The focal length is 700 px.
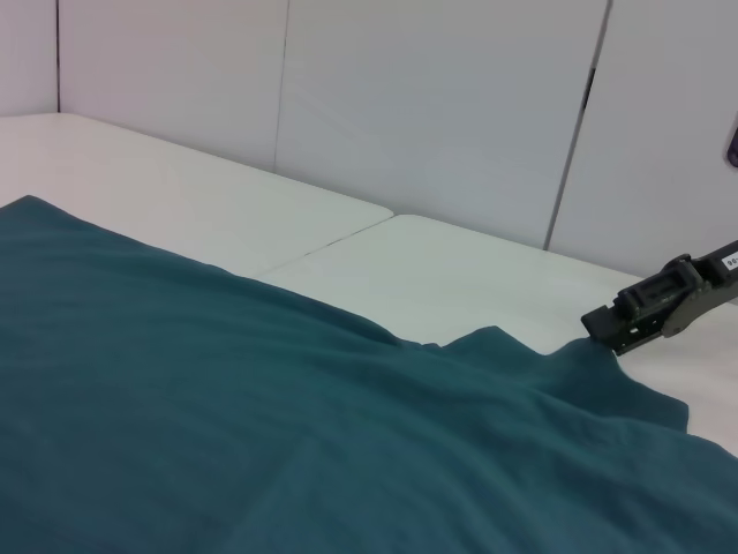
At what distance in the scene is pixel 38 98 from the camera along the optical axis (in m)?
1.060

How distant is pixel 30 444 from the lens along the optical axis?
1.222 ft

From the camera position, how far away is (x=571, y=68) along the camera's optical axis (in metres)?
0.762

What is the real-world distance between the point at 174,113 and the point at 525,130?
0.510m

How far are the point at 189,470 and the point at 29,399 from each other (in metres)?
0.112

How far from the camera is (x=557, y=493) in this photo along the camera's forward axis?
40.0 cm

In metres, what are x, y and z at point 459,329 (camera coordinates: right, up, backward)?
(0.082, -0.040, -0.587)

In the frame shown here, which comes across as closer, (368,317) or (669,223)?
(368,317)

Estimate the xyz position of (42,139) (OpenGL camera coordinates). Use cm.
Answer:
(-42.2, 18.9, -94.0)

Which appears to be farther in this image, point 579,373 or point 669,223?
point 669,223

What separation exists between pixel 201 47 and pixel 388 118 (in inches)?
11.52

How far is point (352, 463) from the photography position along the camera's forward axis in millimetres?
396

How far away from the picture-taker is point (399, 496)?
1.235 feet

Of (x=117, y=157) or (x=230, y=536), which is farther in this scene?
(x=117, y=157)

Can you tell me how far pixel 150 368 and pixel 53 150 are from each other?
0.553m

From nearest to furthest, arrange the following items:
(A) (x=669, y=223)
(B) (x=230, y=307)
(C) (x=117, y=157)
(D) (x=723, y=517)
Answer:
1. (D) (x=723, y=517)
2. (B) (x=230, y=307)
3. (A) (x=669, y=223)
4. (C) (x=117, y=157)

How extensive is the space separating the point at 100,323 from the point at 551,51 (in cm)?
54.7

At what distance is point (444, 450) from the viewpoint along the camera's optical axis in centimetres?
41.8

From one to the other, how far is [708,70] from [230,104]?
592 mm

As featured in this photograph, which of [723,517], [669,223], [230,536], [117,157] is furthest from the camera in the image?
[117,157]

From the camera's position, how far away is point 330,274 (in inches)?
25.92

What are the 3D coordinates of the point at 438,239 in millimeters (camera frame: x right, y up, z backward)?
(89, 49, -806)

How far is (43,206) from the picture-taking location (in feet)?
2.249
